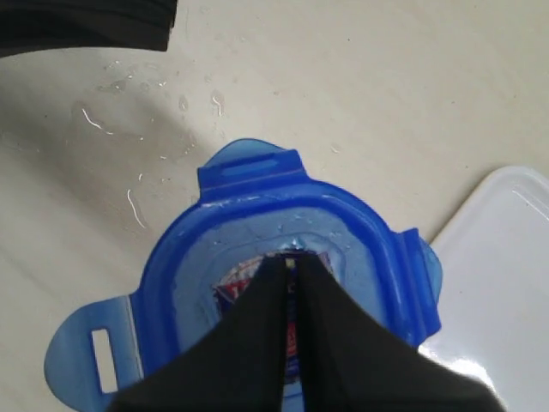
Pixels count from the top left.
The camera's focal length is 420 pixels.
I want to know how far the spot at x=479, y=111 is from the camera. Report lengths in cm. 34.5 centimeters from the camera.
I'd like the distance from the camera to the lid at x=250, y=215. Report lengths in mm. About 134 millimeters from the camera.
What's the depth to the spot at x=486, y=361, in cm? Close to 32.7 centimeters.
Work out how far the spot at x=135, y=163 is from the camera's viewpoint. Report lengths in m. The spot at x=135, y=163 sits about 0.310 meters away.
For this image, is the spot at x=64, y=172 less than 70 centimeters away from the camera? Yes.
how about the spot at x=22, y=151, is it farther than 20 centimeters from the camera Yes.
